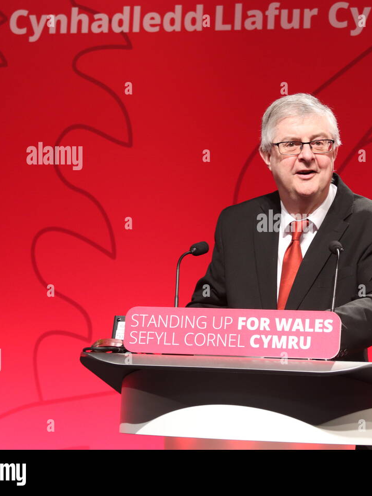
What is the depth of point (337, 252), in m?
2.072
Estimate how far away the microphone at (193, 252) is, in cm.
228.9
